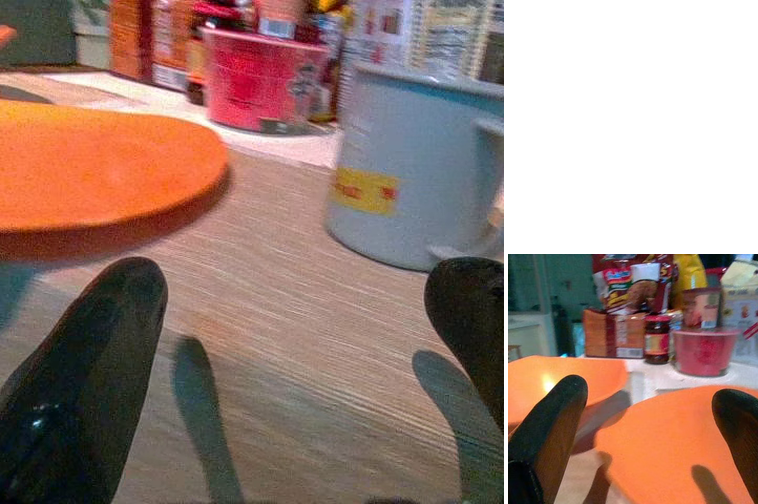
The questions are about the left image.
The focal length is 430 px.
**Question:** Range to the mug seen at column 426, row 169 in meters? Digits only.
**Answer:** 0.167

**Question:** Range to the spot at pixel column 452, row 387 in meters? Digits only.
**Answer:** 0.125

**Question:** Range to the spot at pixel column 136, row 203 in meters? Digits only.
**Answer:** 0.183

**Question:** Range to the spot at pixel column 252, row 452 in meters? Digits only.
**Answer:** 0.139

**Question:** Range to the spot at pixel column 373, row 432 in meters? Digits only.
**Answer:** 0.116

